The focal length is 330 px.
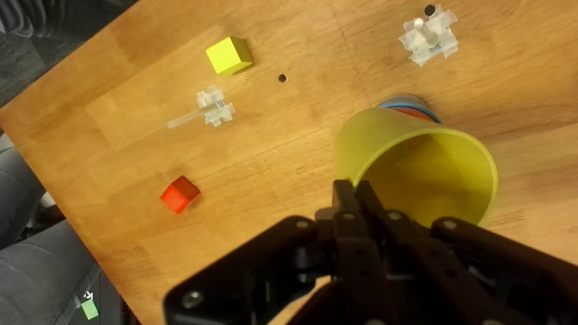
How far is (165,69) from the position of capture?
421 millimetres

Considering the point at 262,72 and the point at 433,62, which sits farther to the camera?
the point at 262,72

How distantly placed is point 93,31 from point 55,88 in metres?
0.56

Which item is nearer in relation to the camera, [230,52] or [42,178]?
[230,52]

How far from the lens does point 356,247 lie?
100 mm

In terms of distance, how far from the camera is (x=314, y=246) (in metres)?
0.12

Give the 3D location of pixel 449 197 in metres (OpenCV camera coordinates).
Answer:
(0.093, 0.019, 0.194)

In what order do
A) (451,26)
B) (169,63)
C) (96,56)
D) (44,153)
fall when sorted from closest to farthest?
(451,26), (169,63), (96,56), (44,153)

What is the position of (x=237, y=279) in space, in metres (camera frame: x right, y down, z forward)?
(-0.015, 0.032, 0.092)

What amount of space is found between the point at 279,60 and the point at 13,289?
0.59 m

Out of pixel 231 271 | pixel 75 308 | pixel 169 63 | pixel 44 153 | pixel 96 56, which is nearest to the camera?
pixel 231 271

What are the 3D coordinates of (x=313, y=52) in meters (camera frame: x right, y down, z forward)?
(0.024, -0.119, 0.353)

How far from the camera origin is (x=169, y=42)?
0.40 metres

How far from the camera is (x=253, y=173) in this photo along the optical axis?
0.44 m

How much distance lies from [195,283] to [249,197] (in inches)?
14.63

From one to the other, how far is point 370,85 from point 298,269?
26.7 cm

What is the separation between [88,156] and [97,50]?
18.0 cm

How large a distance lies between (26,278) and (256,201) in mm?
459

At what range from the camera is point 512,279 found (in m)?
0.10

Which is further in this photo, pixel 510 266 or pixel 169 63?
pixel 169 63

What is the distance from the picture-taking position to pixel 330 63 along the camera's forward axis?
1.151ft

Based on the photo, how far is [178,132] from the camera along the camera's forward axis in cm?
45.6

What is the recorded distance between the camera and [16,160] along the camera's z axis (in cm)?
74.7
